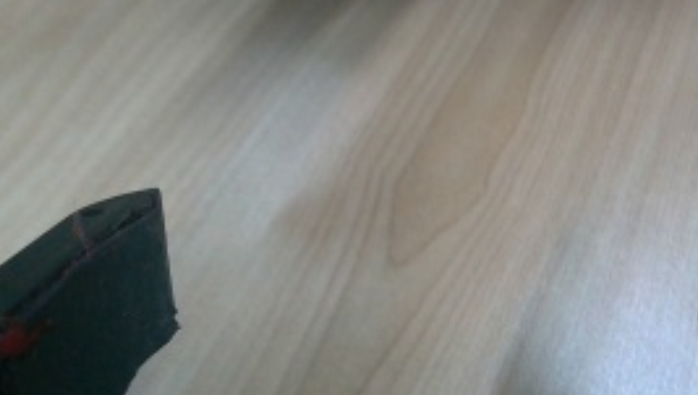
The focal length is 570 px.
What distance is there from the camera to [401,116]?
0.166 meters

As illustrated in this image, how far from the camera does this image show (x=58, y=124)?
0.169 metres

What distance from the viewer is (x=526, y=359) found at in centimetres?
12.9

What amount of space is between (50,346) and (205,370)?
70 millimetres

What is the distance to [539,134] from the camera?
161mm

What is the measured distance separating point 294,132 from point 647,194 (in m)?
0.100

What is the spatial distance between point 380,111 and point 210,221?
58mm

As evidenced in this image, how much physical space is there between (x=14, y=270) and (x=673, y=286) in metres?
0.138

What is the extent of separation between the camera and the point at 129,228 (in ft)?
0.254

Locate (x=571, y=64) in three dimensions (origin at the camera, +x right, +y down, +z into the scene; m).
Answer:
(0.070, -0.042, 0.174)

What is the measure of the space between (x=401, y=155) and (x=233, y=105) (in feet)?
0.171

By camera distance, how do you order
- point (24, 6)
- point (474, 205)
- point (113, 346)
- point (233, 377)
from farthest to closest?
point (24, 6)
point (474, 205)
point (233, 377)
point (113, 346)

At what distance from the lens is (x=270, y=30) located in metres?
0.186

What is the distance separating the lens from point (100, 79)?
178 mm

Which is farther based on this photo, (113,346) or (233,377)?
(233,377)

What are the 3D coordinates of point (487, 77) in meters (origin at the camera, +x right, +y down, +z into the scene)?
(0.043, -0.037, 0.173)

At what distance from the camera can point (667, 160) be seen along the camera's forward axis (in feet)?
0.508

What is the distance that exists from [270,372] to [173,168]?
64 millimetres

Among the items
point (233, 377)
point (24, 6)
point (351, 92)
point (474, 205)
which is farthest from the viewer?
point (24, 6)

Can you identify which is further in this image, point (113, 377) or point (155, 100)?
point (155, 100)

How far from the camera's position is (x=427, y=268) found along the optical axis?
0.464 ft

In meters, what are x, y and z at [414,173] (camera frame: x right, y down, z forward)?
(0.018, -0.006, 0.156)
